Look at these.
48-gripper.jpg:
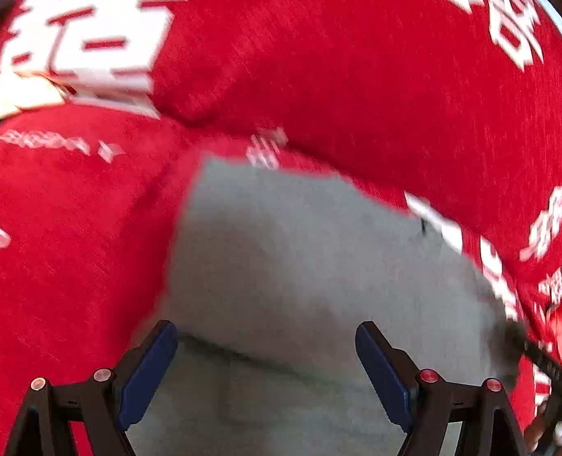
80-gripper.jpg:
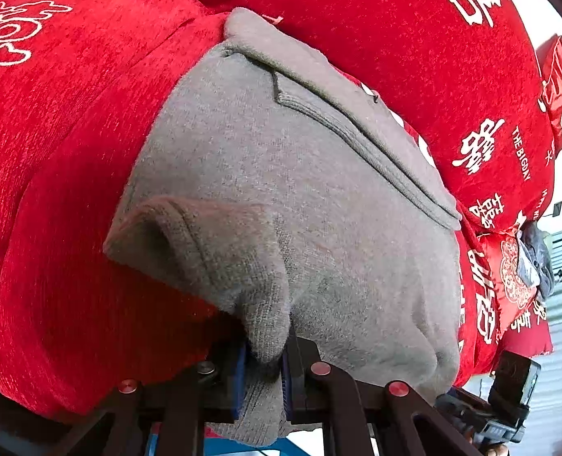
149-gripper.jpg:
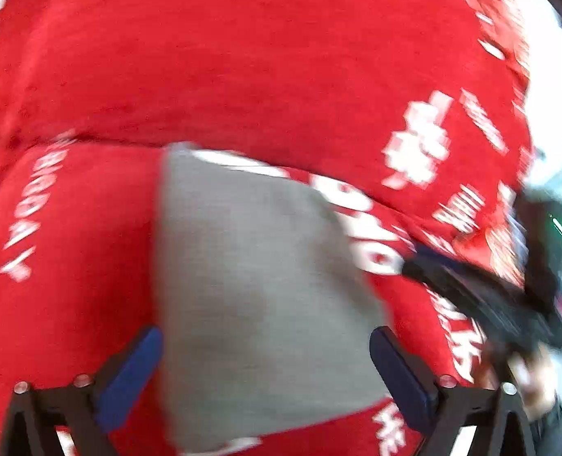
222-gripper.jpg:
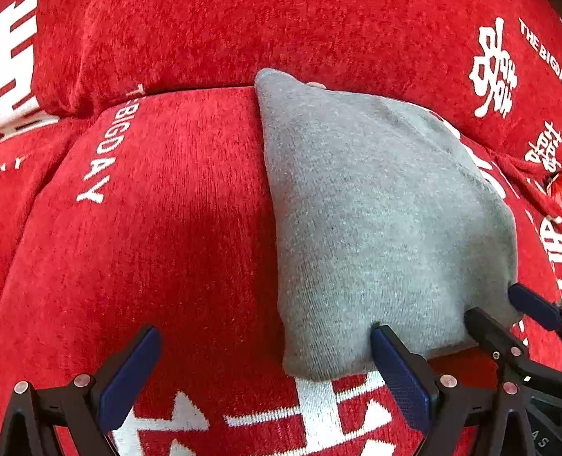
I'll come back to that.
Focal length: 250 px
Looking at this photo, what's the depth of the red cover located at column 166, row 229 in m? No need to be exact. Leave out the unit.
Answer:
0.16
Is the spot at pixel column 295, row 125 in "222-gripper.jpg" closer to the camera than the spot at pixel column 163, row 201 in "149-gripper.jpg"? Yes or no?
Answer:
Yes.
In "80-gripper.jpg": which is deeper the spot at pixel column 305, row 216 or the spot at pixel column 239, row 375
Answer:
spot at pixel column 305, row 216
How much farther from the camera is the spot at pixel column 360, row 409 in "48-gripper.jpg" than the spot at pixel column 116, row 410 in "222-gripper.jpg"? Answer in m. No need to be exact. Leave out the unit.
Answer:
0.07
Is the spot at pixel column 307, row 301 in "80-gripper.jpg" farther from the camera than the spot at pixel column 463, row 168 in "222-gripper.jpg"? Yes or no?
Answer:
No.
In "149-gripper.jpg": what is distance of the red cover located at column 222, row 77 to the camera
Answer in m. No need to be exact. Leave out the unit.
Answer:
0.25
